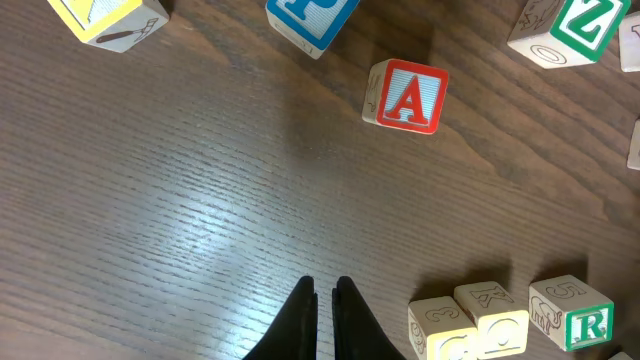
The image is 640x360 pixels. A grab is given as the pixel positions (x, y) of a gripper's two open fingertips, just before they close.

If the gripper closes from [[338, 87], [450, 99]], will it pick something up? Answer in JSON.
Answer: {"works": true}

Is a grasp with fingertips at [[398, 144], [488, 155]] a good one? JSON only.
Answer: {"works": false, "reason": "finger_hits_object"}

